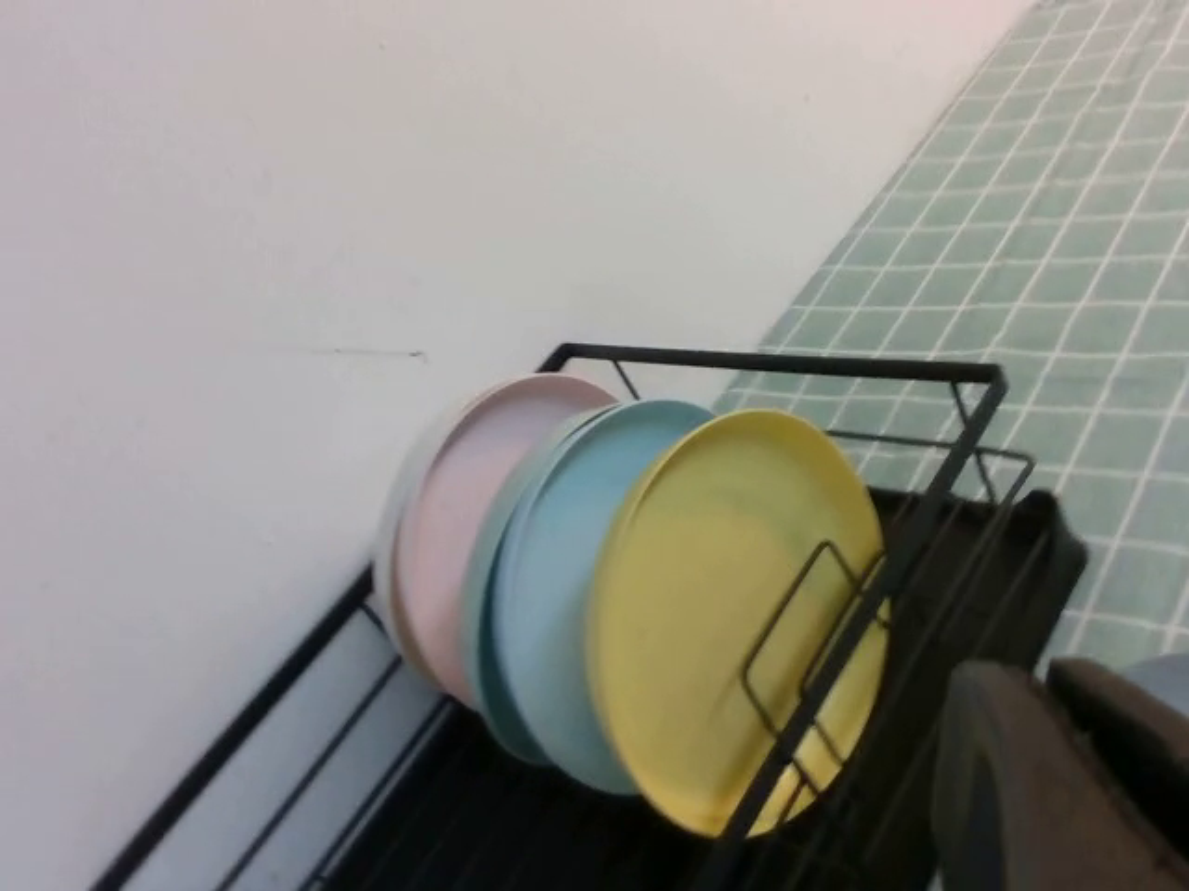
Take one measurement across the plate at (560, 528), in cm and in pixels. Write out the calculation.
Real span ≈ 15.9 cm
Edges: (549, 758), (622, 406)
Span in pixels = √((622 - 549)² + (758 - 406)²) = 359 px
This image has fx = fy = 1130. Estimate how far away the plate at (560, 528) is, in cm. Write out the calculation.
Distance = focal length · real span / span in pixels = 1130 · 15.9 / 359 = 50.0 cm
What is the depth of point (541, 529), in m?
0.496
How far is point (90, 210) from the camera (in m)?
0.494
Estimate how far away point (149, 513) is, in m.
0.526
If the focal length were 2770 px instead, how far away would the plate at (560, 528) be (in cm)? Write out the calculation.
Distance = focal length · real span / span in pixels = 2770 · 15.9 / 359 = 122.7 cm
